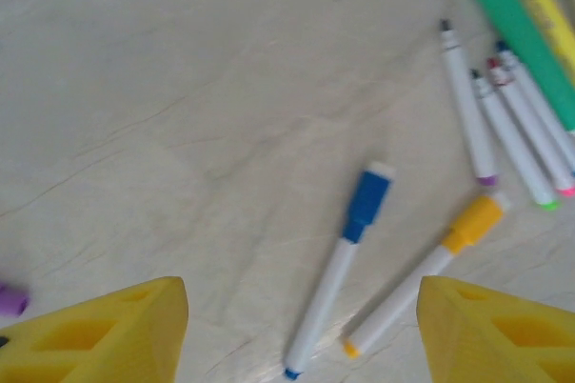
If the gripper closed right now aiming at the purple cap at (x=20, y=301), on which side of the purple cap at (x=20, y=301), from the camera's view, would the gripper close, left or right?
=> right
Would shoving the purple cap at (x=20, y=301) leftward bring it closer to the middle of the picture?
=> no
